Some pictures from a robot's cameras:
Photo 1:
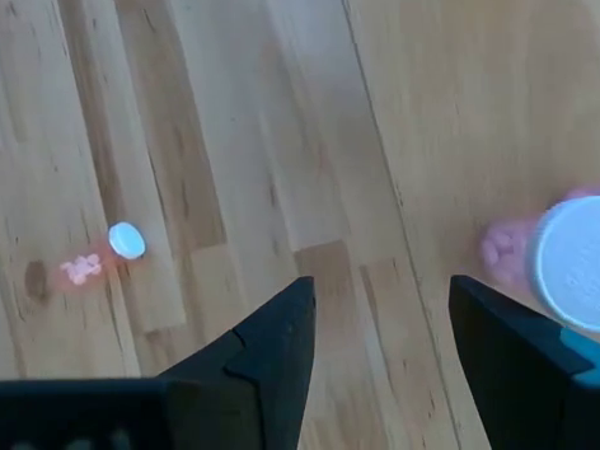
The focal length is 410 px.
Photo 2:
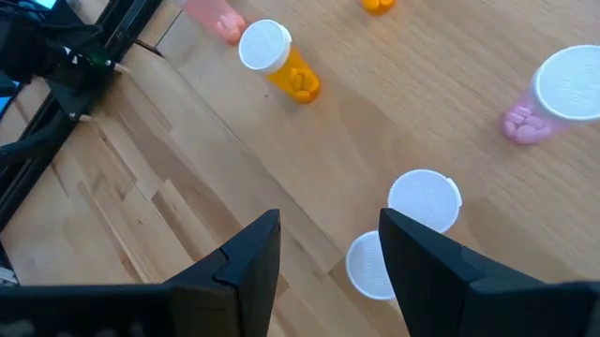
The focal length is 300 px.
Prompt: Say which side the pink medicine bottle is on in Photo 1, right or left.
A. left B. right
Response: A. left

